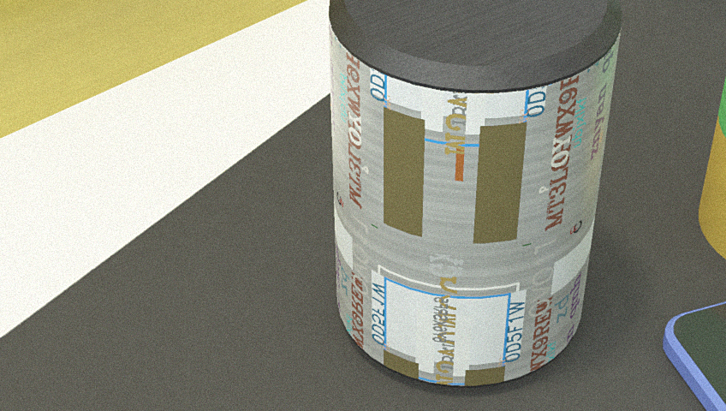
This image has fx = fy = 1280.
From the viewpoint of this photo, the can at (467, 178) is thirty-one centimetres away.
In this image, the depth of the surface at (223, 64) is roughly fifty centimetres.
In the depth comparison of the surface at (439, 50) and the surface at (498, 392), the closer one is the surface at (439, 50).
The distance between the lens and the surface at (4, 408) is thirty-six centimetres.
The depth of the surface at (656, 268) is forty-one centimetres.
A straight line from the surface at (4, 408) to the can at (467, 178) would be fifteen centimetres long.
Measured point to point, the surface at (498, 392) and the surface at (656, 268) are seven centimetres apart.
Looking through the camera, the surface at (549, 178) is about thirty-two centimetres away.
